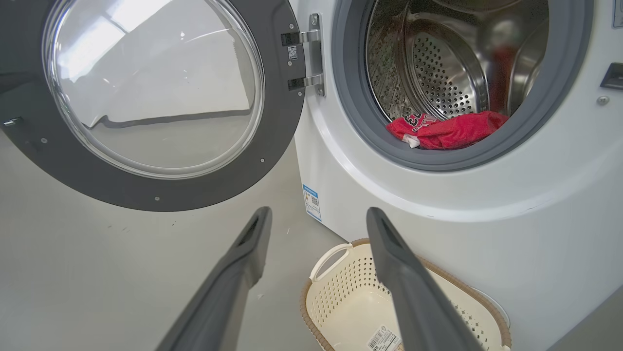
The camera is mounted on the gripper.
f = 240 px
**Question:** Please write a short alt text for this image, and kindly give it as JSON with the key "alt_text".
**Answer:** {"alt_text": "Open front-loading washing machine with red fabric inside, a cream basket below and gripper fingers in the foreground"}

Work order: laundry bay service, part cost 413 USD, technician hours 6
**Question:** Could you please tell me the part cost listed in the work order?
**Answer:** 413 USD

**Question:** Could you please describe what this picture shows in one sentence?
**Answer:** A gripper's two dark fingers point toward an open front-loading washing machine with a red fabric item in its drum, and a cream-coloured basket sits on the floor below.

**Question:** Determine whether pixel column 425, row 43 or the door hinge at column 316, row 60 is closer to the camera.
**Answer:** Looks like the door hinge at column 316, row 60.

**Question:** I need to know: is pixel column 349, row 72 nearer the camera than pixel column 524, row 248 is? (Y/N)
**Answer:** N

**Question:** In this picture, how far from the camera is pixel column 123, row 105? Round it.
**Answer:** Its depth is about 34 centimetres.

